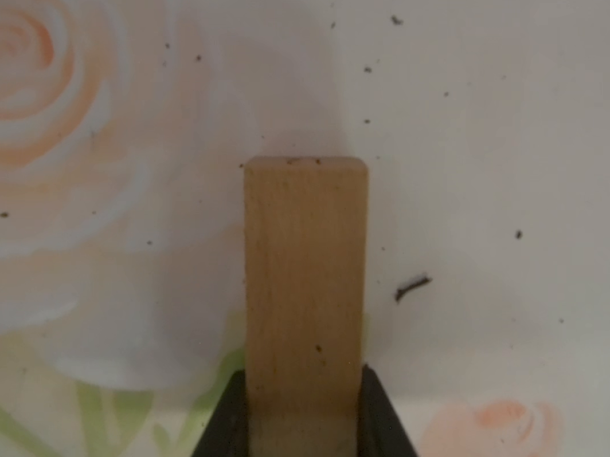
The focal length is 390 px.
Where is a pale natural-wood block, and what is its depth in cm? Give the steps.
Location: (305, 195)
Edges: (246, 335), (361, 335)
Size in pixels = 361 - 246 = 115 px
True size: about 2.5 cm
Depth = focal length * true size / size in pixels = 390 * 2.5 / 115 = 8.5 cm
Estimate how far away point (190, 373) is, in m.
0.099
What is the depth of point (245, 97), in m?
0.089
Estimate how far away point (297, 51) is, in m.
0.088
